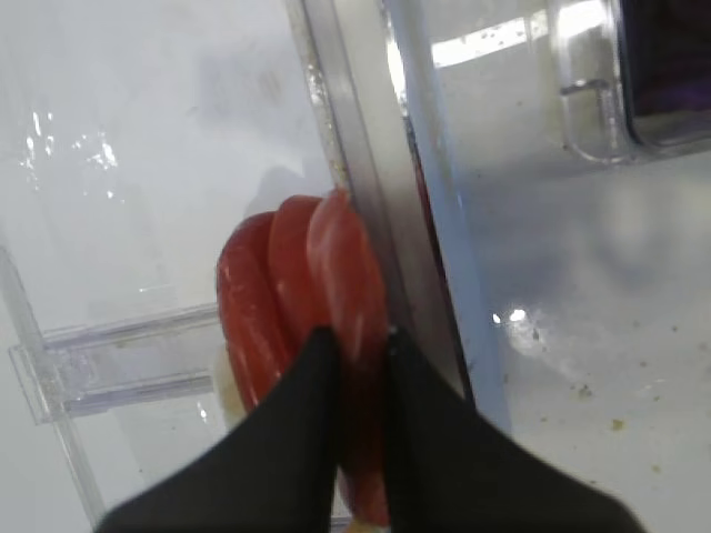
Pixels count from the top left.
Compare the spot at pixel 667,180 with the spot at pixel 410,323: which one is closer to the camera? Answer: The spot at pixel 667,180.
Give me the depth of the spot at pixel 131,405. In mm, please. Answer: 249 mm.
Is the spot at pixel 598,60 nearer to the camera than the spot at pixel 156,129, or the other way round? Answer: The spot at pixel 598,60.
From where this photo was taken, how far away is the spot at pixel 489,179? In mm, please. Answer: 188 mm.
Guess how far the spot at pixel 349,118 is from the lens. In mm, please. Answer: 196 mm.
